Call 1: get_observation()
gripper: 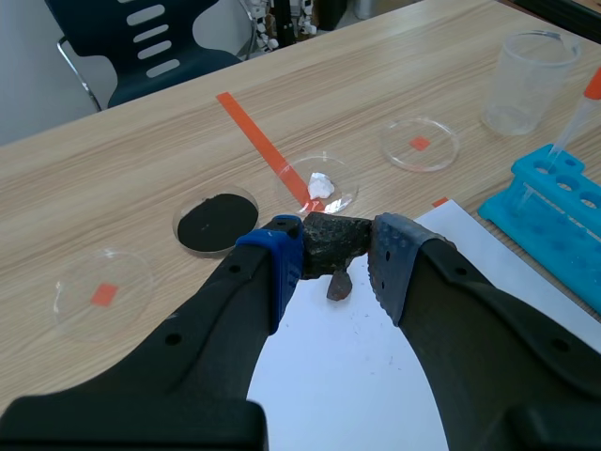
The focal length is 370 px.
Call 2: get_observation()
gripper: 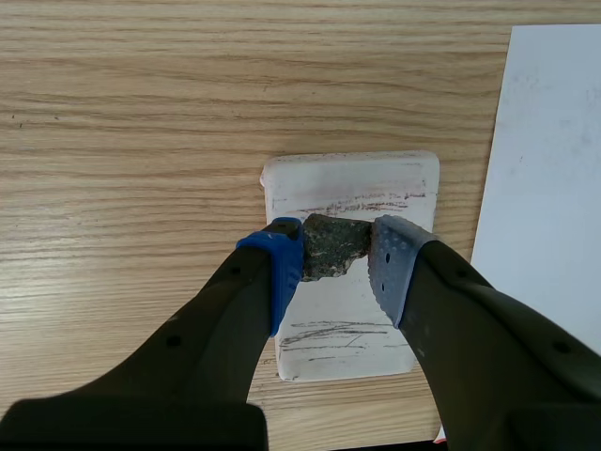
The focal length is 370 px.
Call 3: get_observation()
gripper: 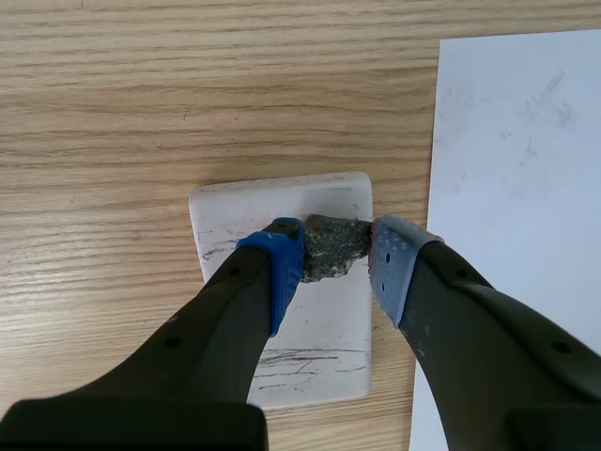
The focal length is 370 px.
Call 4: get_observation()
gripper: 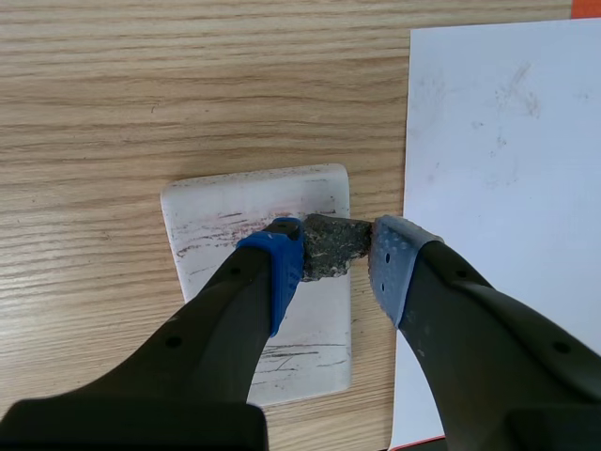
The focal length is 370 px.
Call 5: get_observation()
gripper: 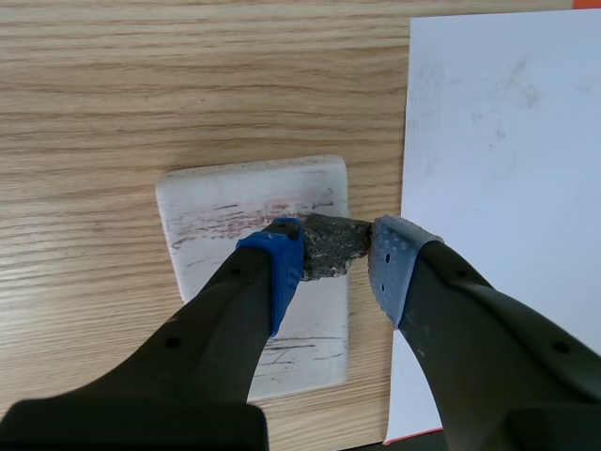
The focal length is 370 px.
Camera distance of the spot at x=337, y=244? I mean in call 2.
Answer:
13.3 cm
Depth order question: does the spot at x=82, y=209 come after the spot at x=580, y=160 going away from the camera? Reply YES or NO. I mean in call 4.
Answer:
NO
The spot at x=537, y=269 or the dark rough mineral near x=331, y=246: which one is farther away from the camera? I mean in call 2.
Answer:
the spot at x=537, y=269
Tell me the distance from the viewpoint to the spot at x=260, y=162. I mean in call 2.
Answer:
13.1 cm
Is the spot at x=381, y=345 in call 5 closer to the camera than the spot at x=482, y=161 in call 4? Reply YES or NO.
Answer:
NO
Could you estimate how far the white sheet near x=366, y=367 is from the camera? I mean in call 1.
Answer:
28.4 cm
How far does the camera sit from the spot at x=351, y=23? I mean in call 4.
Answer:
11.0 cm
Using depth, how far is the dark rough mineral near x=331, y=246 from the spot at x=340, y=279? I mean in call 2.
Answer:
1.3 cm
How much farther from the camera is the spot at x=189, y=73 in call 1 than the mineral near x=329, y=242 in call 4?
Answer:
95.1 cm
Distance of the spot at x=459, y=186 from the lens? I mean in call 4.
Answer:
13.9 cm
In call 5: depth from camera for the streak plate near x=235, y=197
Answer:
11.2 cm
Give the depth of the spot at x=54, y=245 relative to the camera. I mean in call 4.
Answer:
12.4 cm
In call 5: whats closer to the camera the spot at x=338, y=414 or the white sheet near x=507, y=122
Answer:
the white sheet near x=507, y=122
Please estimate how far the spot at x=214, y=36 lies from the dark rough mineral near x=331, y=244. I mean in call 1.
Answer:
122.7 cm
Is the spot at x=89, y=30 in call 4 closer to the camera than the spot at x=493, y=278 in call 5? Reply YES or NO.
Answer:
YES
